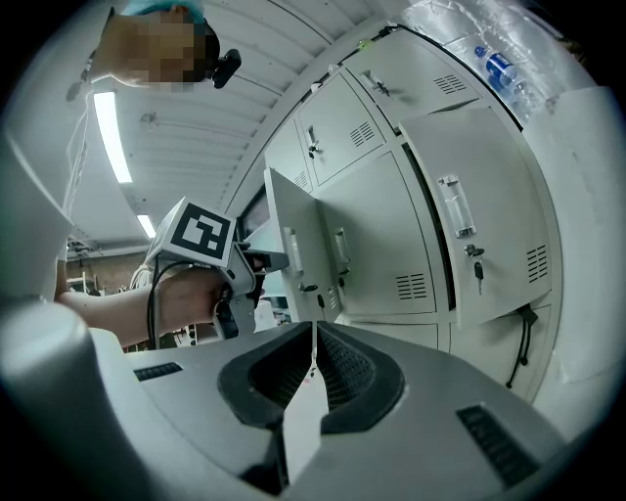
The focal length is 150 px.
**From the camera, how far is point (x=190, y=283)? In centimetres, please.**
Around 12.7 cm

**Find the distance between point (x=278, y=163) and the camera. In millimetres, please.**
Around 677 mm

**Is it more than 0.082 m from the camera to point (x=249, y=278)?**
Yes

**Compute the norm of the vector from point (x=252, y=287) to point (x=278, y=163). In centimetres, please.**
Around 71.1 cm

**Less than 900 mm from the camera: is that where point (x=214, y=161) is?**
No

